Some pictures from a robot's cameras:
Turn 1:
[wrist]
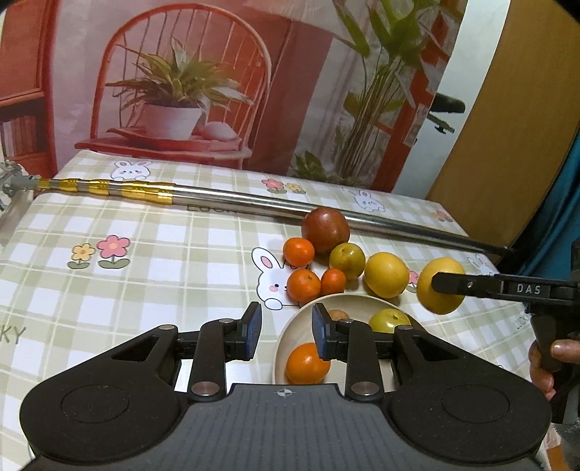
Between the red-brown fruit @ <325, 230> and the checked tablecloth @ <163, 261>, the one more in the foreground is the checked tablecloth.
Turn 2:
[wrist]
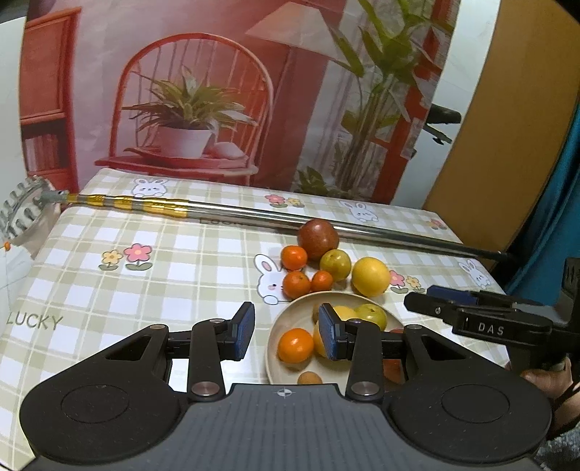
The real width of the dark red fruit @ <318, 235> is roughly 2.2 inches.
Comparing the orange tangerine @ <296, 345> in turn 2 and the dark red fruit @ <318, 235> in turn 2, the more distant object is the dark red fruit.
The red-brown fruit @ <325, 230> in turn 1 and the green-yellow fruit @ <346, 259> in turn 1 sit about 1.8 inches from each other.
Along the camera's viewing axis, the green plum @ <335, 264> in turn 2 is 14.6 inches out.
